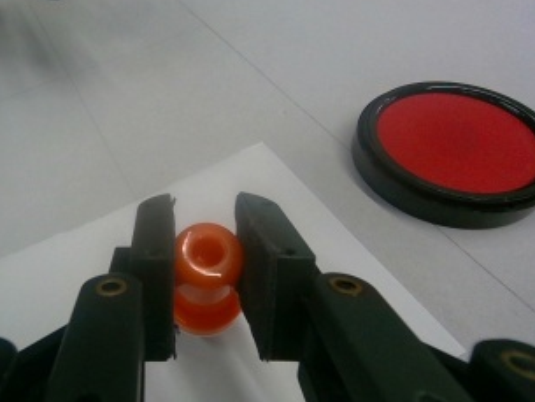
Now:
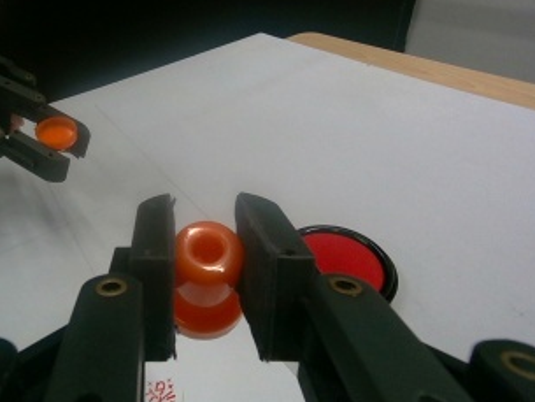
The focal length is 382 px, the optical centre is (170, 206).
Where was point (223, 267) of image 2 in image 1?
moved
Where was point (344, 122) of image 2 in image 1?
out of view
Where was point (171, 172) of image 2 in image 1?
[211, 12]
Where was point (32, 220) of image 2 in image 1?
[24, 66]
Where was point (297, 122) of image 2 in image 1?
out of view
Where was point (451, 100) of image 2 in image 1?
out of view
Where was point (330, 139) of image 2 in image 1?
out of view
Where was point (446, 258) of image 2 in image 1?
out of view
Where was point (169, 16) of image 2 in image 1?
out of view
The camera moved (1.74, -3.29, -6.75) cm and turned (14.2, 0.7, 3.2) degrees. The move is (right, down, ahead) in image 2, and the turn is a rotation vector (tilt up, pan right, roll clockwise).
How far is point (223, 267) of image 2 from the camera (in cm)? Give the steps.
Match in image 1: it moved, so can't triangulate
Depth by eye ~ 8.9 cm
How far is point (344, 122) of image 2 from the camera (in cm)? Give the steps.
Match in image 1: out of view, so can't triangulate
Depth by eye ~ 35.7 cm
